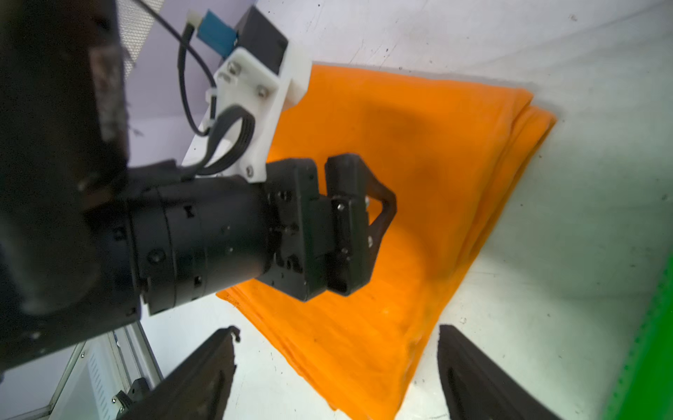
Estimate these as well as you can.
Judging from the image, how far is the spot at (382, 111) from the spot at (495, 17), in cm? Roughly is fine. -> 12 cm
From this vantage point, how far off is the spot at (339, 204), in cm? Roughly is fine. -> 12 cm
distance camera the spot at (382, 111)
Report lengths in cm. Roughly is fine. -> 23 cm
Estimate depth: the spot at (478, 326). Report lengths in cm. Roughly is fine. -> 17 cm
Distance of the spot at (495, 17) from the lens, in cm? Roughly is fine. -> 21 cm
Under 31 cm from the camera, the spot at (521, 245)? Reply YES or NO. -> YES
